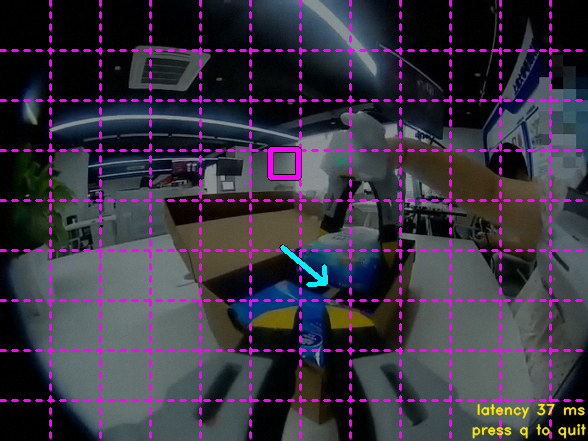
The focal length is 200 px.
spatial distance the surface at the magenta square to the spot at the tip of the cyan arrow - 219.3 inches
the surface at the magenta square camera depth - 214.2 inches
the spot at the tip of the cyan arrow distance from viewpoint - 9.0 inches
